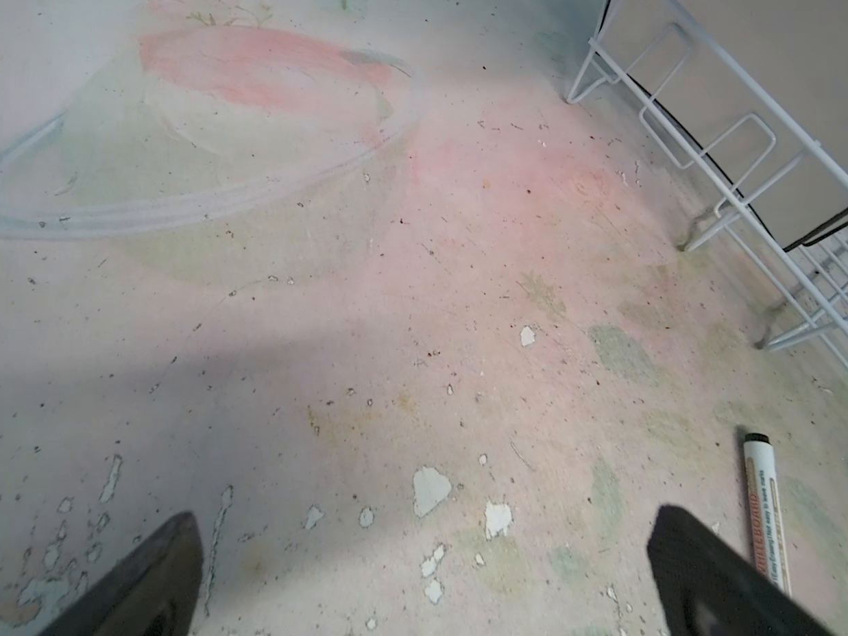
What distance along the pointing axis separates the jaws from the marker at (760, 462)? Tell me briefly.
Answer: Around 126 millimeters to go.
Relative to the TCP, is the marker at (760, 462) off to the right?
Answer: Yes
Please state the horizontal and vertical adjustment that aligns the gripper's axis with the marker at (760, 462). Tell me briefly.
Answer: It's 196 millimeters right and 127 millimeters down.
